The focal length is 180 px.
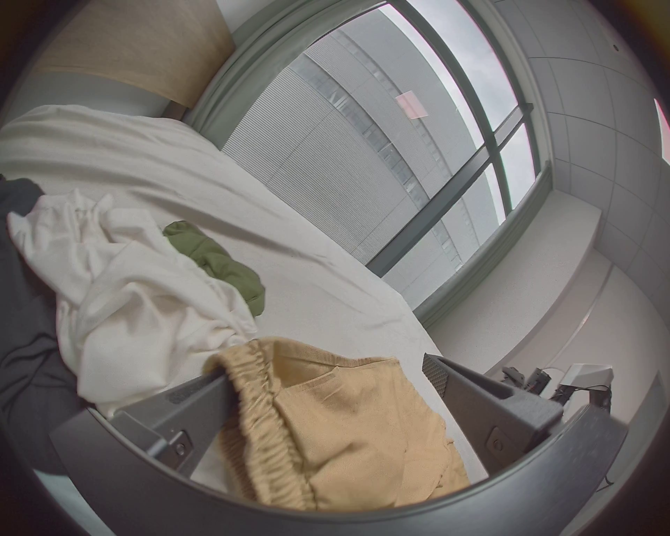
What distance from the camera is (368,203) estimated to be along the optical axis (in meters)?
1.233

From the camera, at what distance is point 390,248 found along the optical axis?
56.23 inches

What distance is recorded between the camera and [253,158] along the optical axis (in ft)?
2.924

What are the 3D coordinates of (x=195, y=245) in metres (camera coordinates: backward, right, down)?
(-0.193, -0.176, -0.029)

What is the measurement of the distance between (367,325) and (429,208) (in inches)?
49.07

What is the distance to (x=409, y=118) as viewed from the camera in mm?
960

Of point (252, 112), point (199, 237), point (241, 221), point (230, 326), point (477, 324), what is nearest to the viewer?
point (230, 326)

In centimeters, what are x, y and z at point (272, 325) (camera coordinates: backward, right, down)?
(-24.1, -8.8, 8.0)

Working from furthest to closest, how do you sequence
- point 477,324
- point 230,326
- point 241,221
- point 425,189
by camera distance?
point 477,324 → point 425,189 → point 241,221 → point 230,326

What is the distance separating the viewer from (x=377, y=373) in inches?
12.18

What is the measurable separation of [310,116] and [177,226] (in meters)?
1.054

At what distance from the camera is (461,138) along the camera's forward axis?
1.080 m

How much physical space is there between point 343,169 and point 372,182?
22.4cm

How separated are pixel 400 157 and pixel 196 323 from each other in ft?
4.580

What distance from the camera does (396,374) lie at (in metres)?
0.370

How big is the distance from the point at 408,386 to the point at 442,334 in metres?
1.783

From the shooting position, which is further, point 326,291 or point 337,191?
point 337,191

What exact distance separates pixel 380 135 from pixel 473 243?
1405mm

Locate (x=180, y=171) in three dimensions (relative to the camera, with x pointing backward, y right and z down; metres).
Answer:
(-0.305, -0.353, -0.223)

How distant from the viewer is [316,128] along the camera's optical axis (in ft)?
2.957

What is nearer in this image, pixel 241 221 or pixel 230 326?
pixel 230 326

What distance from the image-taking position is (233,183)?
1.711ft

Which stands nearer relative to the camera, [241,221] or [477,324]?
[241,221]
